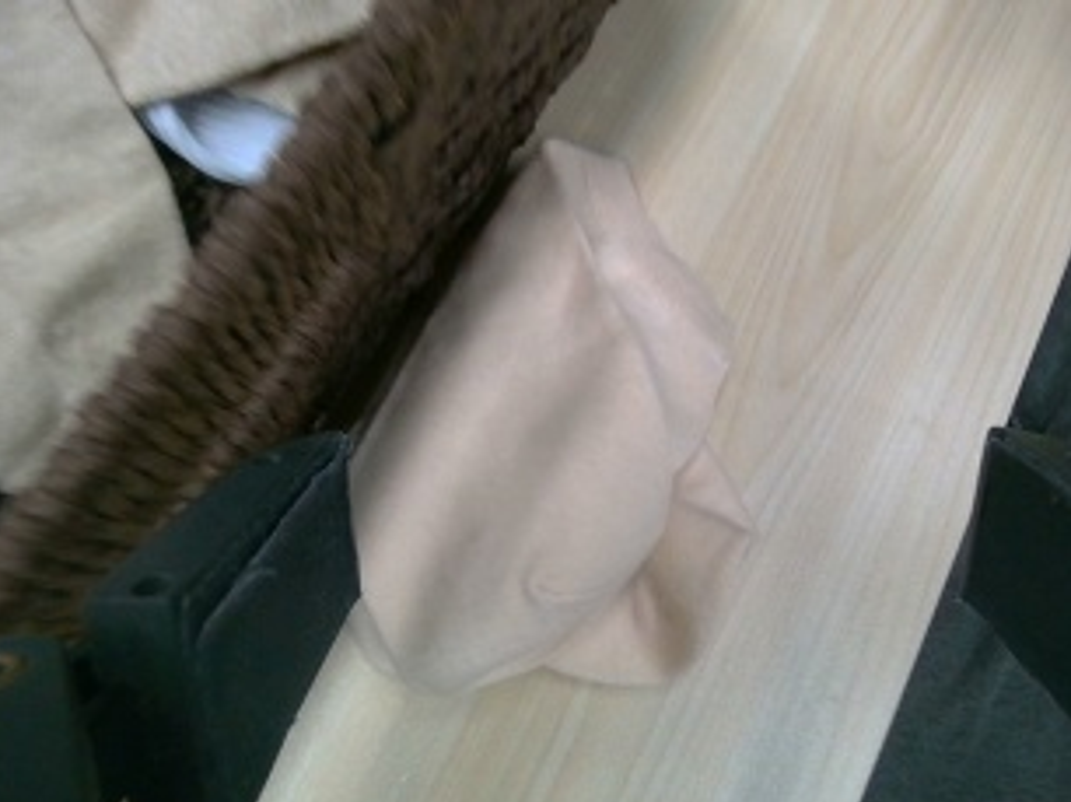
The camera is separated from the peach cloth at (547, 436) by 20.3 cm.
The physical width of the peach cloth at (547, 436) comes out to 9.0 cm.
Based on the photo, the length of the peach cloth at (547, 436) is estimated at 14.0 cm.
